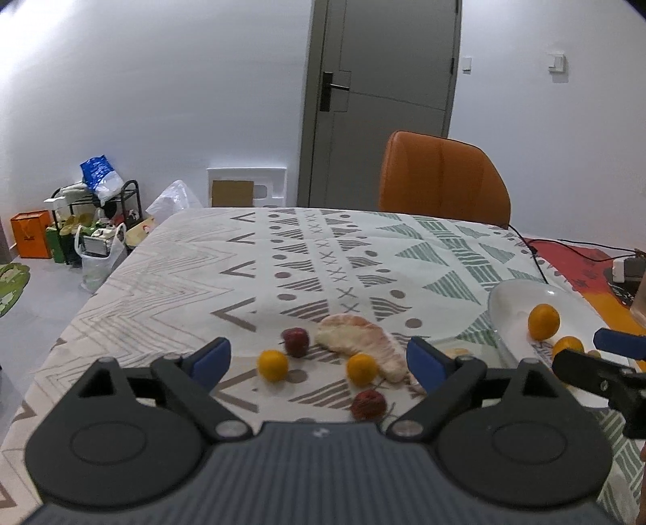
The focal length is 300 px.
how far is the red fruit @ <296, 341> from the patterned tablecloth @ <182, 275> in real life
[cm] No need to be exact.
About 17 cm

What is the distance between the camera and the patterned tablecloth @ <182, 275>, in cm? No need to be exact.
About 33 cm

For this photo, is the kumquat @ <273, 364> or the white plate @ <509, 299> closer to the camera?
The kumquat

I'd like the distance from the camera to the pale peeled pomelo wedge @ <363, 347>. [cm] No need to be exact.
About 25 cm

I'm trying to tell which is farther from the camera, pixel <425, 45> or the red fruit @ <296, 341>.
Pixel <425, 45>

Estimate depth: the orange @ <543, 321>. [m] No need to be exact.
About 0.26 m

